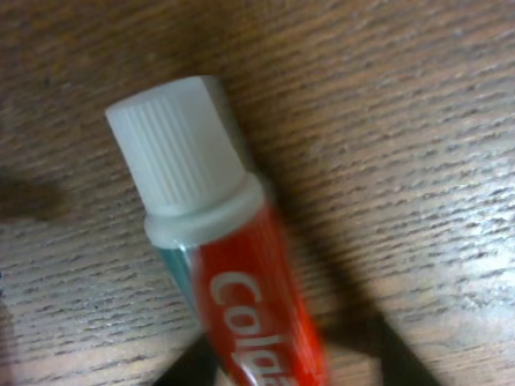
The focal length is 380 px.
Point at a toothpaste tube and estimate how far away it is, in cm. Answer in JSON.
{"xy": [214, 230], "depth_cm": 6.1}
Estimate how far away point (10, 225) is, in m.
0.09
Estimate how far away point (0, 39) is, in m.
0.07
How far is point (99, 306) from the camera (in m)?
0.10
